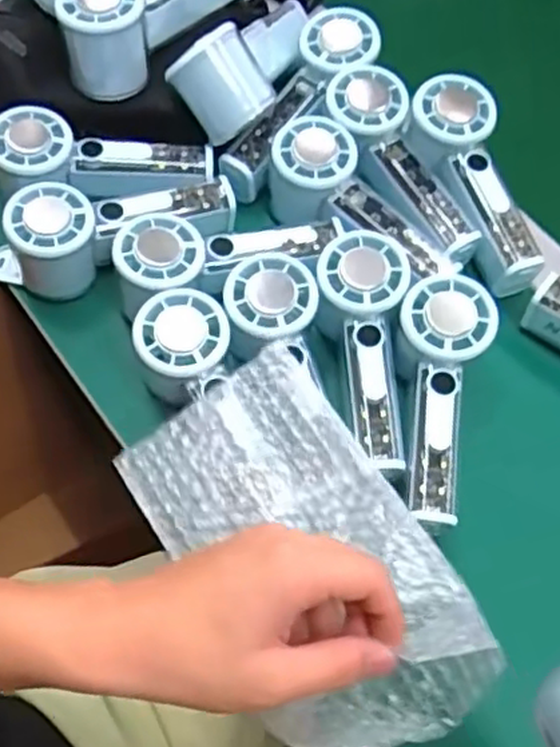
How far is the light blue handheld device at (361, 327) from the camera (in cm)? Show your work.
Endpoints: (386, 236), (386, 476)
True size ≈ 15.2 cm
Size in pixels = 476 − 236 = 240 px
Focal length ≈ 750 px
Depth = focal length × true size / size in pixels = 750 × 15.2 / 240 = 47.5 cm
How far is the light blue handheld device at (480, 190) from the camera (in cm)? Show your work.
Endpoints: (437, 75), (504, 297)
True size ≈ 16.0 cm
Size in pixels = √((504 − 437)² + (297 − 75)²) = 232 px
Depth = focal length × true size / size in pixels = 750 × 16.0 / 232 = 51.7 cm
